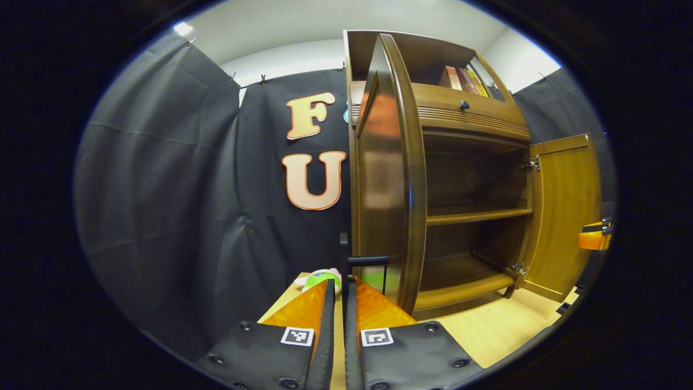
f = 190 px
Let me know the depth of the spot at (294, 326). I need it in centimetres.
7.0 cm.

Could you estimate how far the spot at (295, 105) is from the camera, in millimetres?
895 mm.

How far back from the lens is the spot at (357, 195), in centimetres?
37.3 cm.

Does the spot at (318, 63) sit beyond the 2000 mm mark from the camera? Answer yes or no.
No.

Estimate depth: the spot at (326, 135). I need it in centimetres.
86.6 cm.

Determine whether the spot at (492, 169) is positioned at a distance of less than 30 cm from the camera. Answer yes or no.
No.

